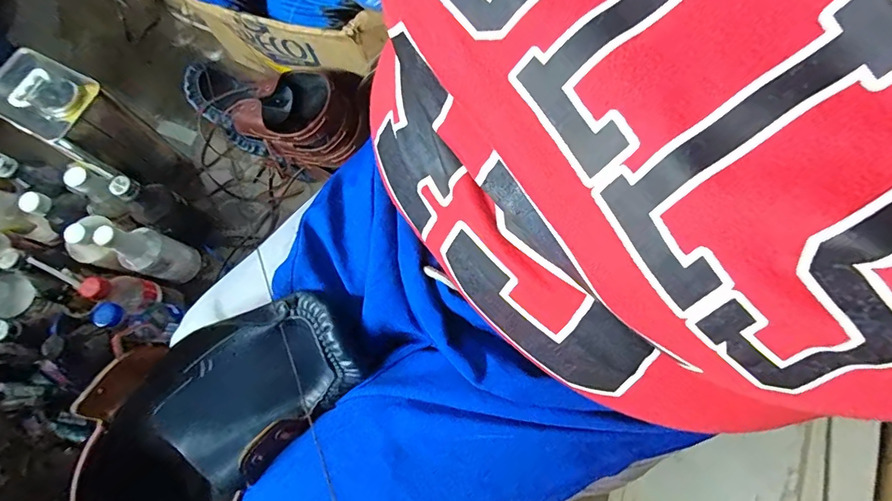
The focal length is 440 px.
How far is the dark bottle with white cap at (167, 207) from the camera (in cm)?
72.3
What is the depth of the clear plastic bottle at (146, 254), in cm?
69.5
